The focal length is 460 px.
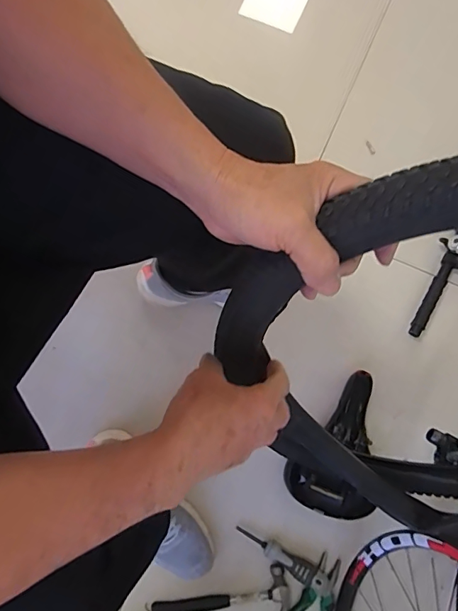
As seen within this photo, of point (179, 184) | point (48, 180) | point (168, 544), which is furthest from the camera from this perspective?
point (168, 544)

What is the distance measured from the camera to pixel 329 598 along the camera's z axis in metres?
0.76

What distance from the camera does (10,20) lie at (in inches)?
11.08

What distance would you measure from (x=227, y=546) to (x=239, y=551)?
23 millimetres

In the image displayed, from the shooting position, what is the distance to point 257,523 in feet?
2.60

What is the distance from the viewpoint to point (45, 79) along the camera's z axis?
305 millimetres

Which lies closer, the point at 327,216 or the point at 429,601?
the point at 327,216

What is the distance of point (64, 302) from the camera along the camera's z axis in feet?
1.41

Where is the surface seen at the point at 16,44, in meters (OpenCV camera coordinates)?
(-0.134, -0.165, 0.291)

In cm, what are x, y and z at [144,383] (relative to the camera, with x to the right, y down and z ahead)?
(-16.8, 15.5, 91.2)

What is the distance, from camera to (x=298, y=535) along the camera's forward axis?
0.79m

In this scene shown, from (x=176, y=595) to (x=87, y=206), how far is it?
0.67 meters

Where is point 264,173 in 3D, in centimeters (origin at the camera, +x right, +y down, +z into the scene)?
(2.4, -9.0, 31.5)

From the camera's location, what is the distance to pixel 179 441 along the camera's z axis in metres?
0.34

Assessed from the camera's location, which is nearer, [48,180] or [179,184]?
[179,184]

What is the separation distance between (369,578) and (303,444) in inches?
11.94

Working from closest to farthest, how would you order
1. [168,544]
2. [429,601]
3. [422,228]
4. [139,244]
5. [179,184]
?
[422,228] → [179,184] → [139,244] → [429,601] → [168,544]

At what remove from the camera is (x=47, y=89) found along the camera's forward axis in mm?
309

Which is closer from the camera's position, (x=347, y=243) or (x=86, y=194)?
(x=347, y=243)

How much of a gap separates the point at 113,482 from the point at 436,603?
0.57 m

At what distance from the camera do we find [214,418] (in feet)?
1.18

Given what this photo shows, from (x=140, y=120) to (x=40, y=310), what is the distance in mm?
202

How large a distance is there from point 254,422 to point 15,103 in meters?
0.30
